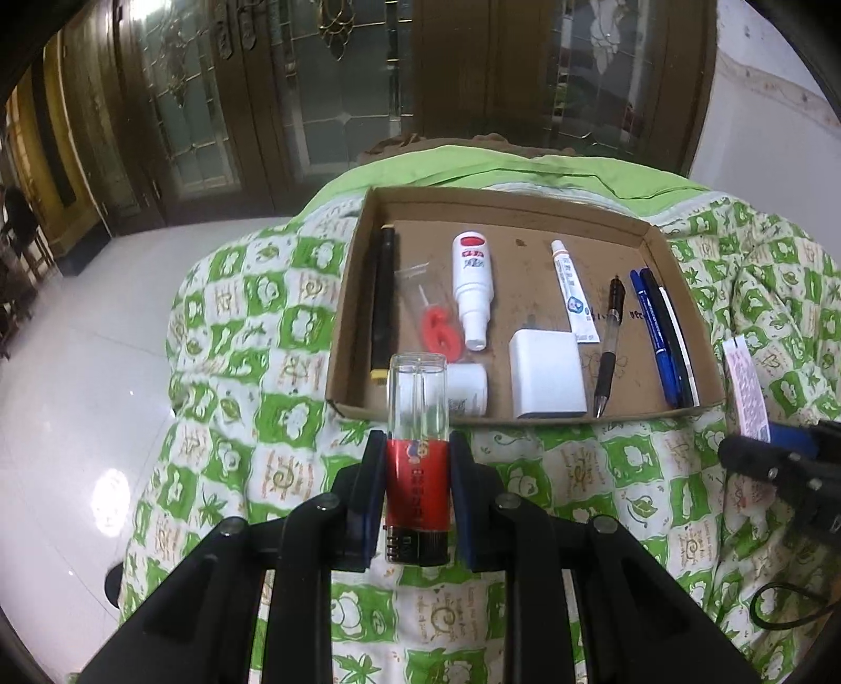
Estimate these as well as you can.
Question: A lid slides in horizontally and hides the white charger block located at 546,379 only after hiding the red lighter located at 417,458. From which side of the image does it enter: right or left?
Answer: left

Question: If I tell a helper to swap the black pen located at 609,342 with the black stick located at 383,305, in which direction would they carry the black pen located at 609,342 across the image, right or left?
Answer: left

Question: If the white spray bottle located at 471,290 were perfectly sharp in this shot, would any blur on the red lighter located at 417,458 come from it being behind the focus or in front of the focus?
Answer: in front of the focus

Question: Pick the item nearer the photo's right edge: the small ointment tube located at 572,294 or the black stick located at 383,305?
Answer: the small ointment tube

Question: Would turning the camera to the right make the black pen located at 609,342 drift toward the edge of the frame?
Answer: no

